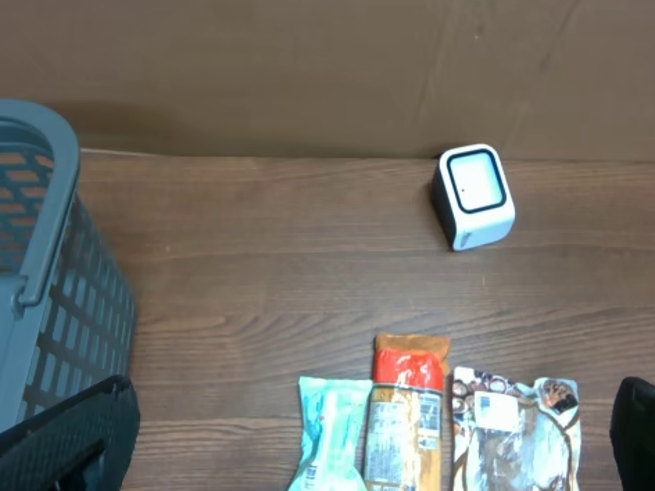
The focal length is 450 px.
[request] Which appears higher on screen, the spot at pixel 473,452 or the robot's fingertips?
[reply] The robot's fingertips
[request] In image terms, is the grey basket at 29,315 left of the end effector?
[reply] Yes
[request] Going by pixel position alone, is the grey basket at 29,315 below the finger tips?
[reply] No
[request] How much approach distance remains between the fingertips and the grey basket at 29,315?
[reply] 17.5 centimeters
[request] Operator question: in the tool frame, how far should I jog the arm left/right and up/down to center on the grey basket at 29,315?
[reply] Left by 22.7 centimeters, then down by 10.2 centimeters
